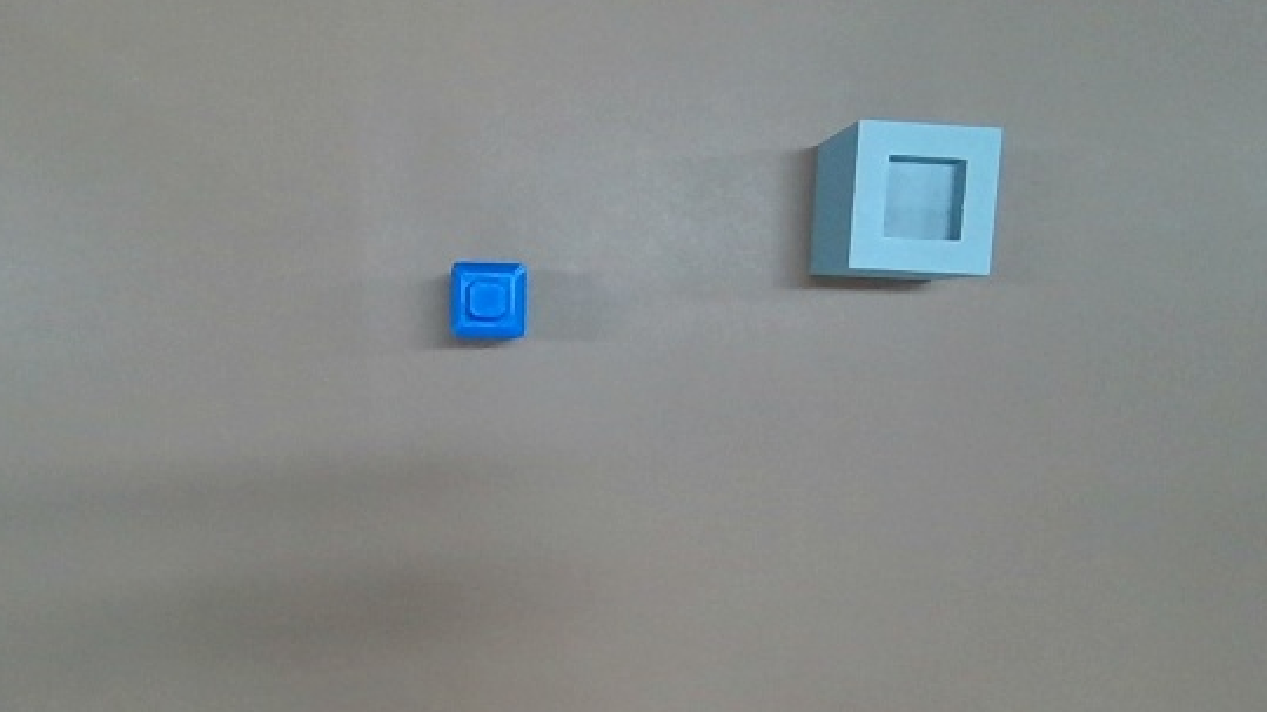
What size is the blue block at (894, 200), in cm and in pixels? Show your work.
Actual size: about 11.4 cm
Opposite edges: (814, 195), (994, 207)
Size in the image = sqrt((994 - 814)^2 + (207 - 195)^2) = 180 px
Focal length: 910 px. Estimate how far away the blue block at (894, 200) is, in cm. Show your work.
Depth = focal length * actual size / size in the image = 910 * 11.4 / 180 = 57.6 cm
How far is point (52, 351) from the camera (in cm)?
62.0
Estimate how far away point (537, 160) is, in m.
0.623
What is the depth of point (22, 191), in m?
0.609
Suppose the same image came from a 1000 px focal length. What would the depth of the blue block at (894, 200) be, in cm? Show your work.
Depth = focal length * actual size / size in the image = 1000 * 11.4 / 180 = 63.3 cm
